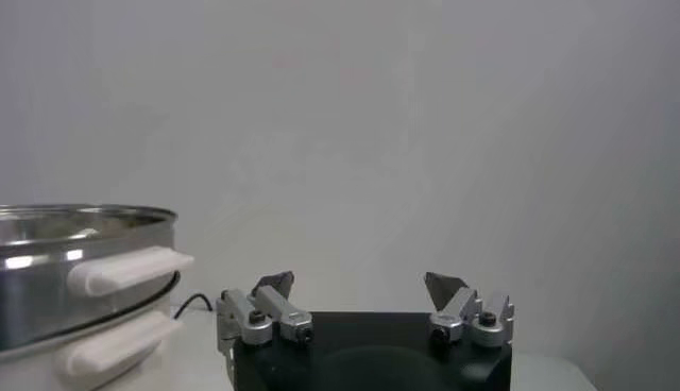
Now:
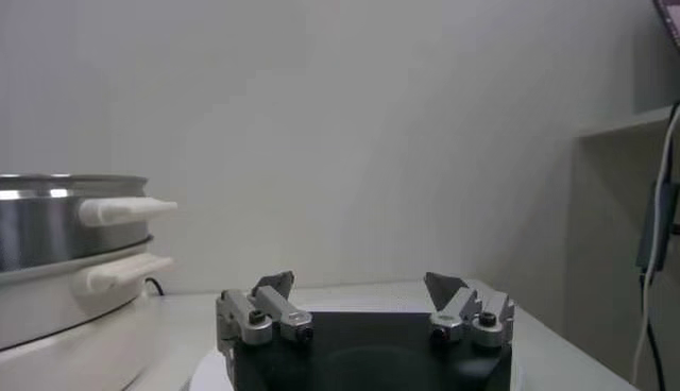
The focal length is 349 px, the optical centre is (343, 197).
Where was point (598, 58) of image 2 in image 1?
out of view
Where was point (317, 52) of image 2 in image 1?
[392, 57]
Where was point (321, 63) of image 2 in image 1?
[396, 70]
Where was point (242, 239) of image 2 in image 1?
[293, 264]
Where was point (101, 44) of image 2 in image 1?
[171, 48]
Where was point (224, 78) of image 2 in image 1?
[287, 85]
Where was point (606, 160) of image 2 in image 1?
out of view
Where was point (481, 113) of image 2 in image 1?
[607, 139]
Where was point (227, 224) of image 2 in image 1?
[279, 246]
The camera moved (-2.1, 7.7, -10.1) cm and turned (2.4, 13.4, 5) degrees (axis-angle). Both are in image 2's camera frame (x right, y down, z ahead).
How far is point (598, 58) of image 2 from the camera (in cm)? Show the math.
Match in image 1: out of view, so can't triangulate
Depth by eye ≈ 69.2 cm
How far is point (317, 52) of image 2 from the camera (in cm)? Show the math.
Match in image 1: (392, 57)
Lens distortion: small
Without the rotation = (392, 57) rotated by (-2.4, -13.4, -5) degrees = (298, 74)
Parallax in y = 74 - 52 = 22 px
Pixels from centre = 74 - 197 = -123 px
Depth = (focal length × move down - pixels from centre × move ahead) / parallax = (349 × 7.7 - (-123) × (-10.1)) / 22 = (2687.3 - 1242.3) / 22 = 1445 / 22 = 65.7 cm
